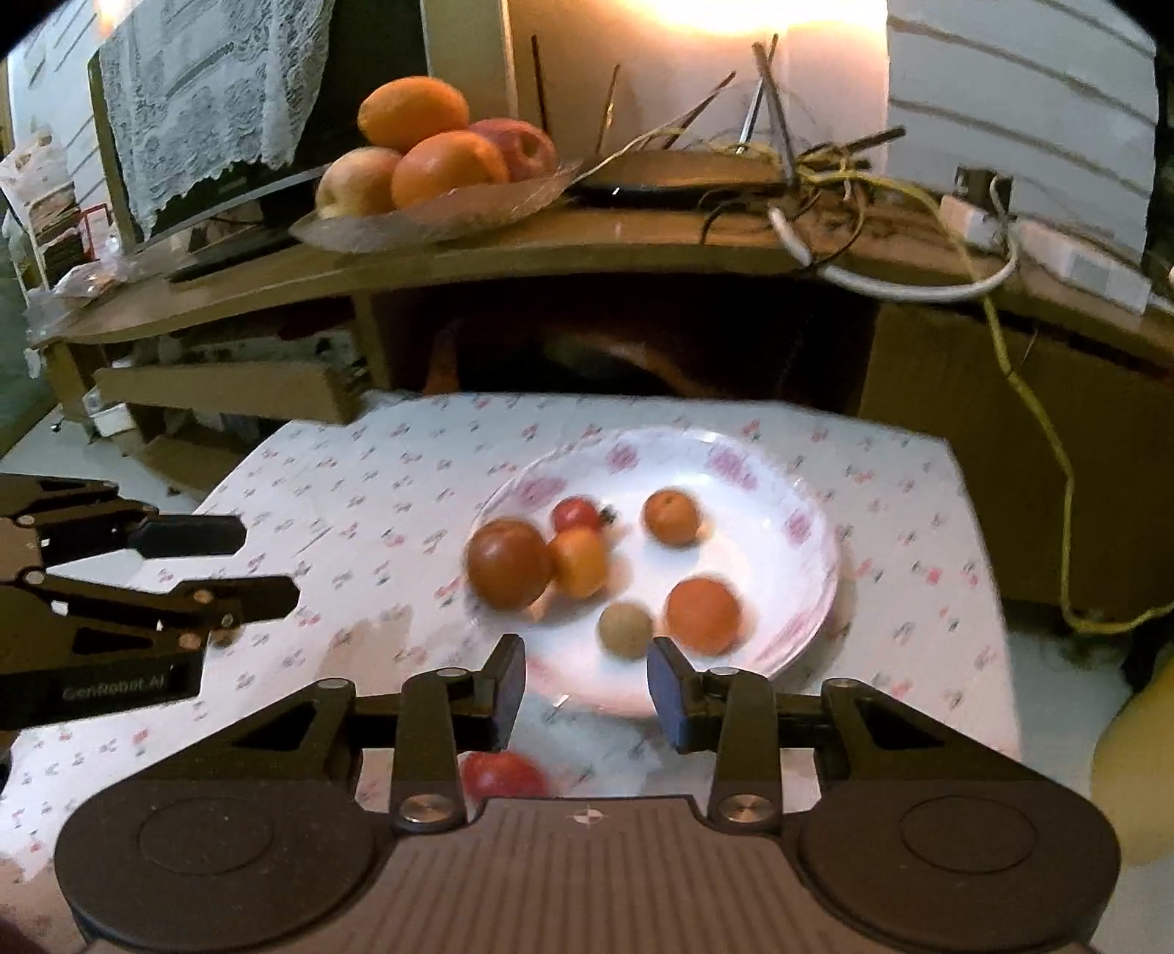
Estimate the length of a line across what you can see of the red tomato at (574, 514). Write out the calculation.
True span ≈ 2.5 cm
Opposite edges: (551, 515), (599, 514)
Span in pixels = √((599 - 551)² + (515 - 514)²) = 48 px
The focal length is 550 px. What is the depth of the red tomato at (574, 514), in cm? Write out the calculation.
Depth = focal length × true span / span in pixels = 550 × 2.5 / 48 = 28.6 cm
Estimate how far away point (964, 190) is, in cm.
36.7
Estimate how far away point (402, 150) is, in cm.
34.3
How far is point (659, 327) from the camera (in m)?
0.415
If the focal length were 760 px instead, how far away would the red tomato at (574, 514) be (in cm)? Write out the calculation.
Depth = focal length × true span / span in pixels = 760 × 2.5 / 48 = 39.6 cm
